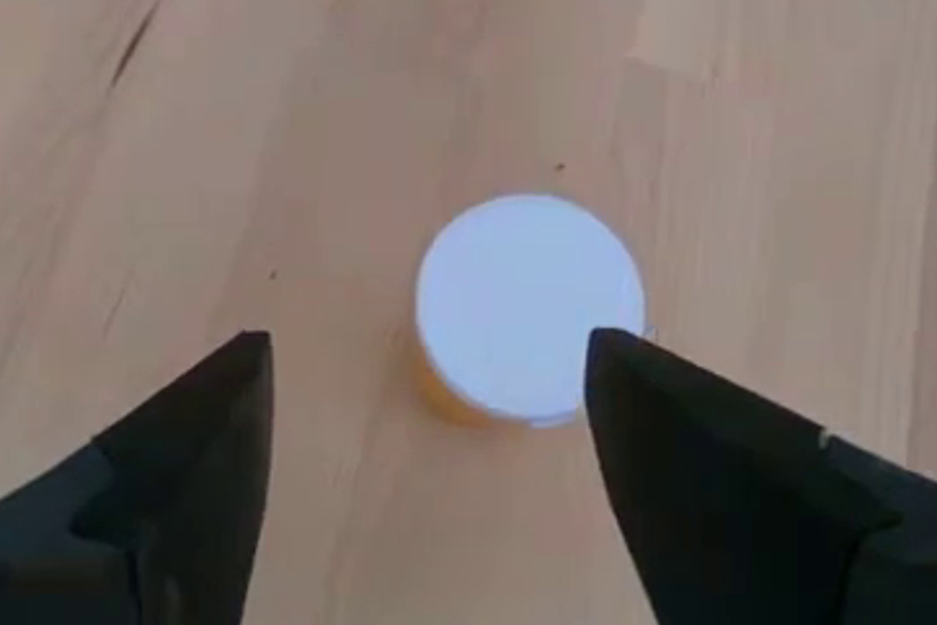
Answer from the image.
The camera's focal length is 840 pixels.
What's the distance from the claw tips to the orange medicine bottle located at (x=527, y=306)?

0.056m.

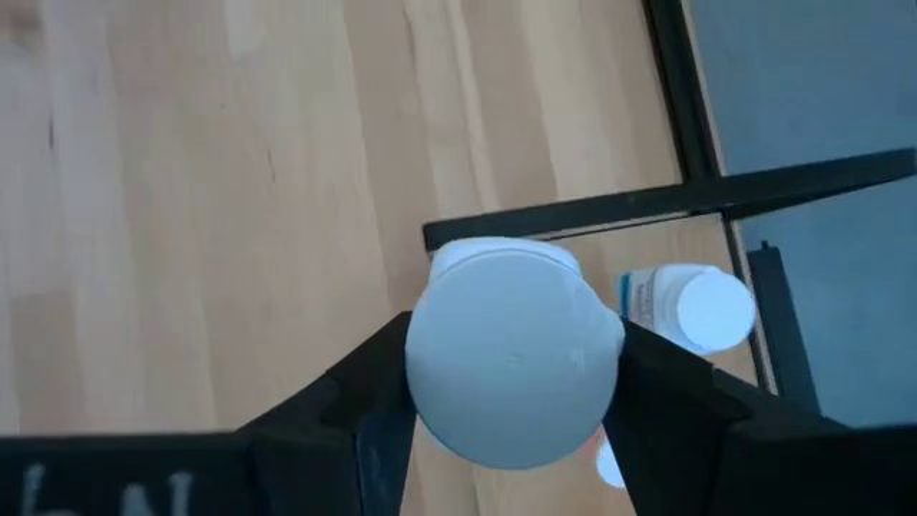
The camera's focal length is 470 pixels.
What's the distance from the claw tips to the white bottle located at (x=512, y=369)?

0.026m.

